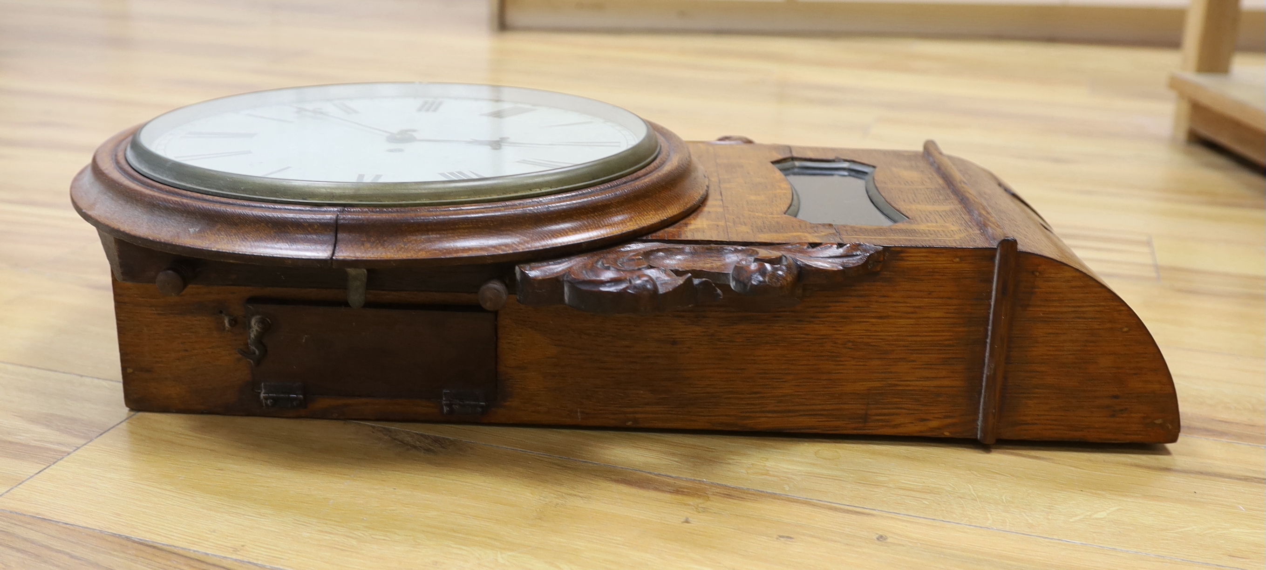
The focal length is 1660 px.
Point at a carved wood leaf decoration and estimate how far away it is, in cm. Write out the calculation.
Location: (690, 275)
Opposite edges: (518, 285), (882, 260)
Size in the image = sqrt((882 - 518)**2 + (285 - 260)**2) = 365 px
True size ~ 20.9 cm
Distance = focal length * true size / size in the image = 1660 * 20.9 / 365 = 95.1 cm
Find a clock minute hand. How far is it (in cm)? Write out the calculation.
Location: (346, 120)
Opposite edges: (296, 106), (395, 133)
Size in the image = sqrt((395 - 296)**2 + (133 - 106)**2) = 103 px
True size ~ 6.9 cm
Distance = focal length * true size / size in the image = 1660 * 6.9 / 103 = 111.2 cm
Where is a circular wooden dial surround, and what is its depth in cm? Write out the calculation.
Location: (385, 224)
Opposite edges: (86, 219), (699, 204)
Size in the image = sqrt((699 - 86)**2 + (219 - 204)**2) = 613 px
True size ~ 35.0 cm
Distance = focal length * true size / size in the image = 1660 * 35.0 / 613 = 94.8 cm
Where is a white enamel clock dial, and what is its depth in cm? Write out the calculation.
Location: (394, 145)
Opposite edges: (128, 148), (656, 141)
Size in the image = sqrt((656 - 128)**2 + (148 - 141)**2) = 528 px
True size ~ 33.3 cm
Distance = focal length * true size / size in the image = 1660 * 33.3 / 528 = 104.7 cm
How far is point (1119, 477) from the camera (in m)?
1.004
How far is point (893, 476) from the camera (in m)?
0.999
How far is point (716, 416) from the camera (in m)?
1.029
